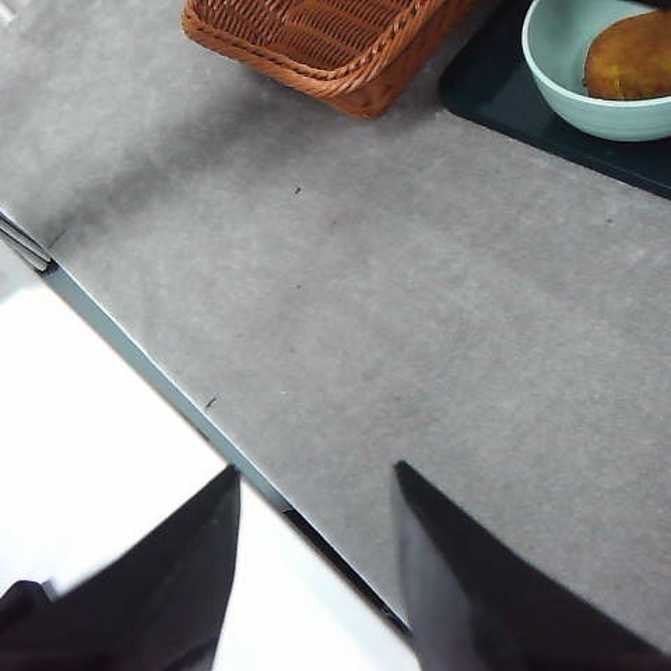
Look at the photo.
fingertips to the golden-brown fruit seen at (654, 55) along approach axis (inches) = 9.4
gripper lateral delta to the brown wicker basket seen at (334, 55) (inches; count right as positive) = +0.6
offset to the teal bowl seen at (561, 28), gripper frame (inches; use signs: + is right and down and forward) = (+5.5, -4.1, +11.4)
left or right the golden-brown fruit seen at (654, 55) = right
